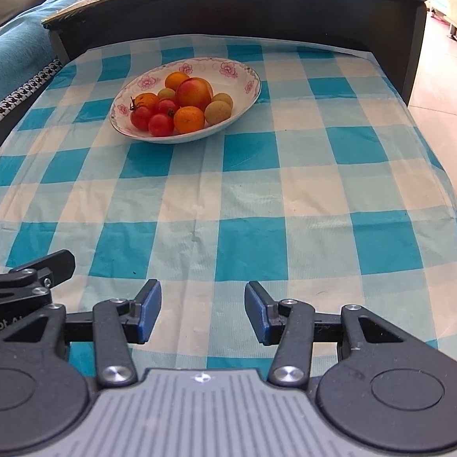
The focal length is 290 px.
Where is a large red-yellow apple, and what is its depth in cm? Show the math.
Position in the image: (195, 93)
Endpoints: (176, 89), (212, 97)
Apparent size = sqrt((212 - 176)^2 + (97 - 89)^2) = 37 px
Real size ≈ 4.2 cm
Depth = focal length * real size / apparent size = 290 * 4.2 / 37 = 32.9 cm
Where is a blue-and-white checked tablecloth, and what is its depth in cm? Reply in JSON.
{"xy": [278, 197], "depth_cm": 25.5}
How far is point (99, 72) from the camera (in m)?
0.459
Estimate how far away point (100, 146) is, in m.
0.347
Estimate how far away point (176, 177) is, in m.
0.294
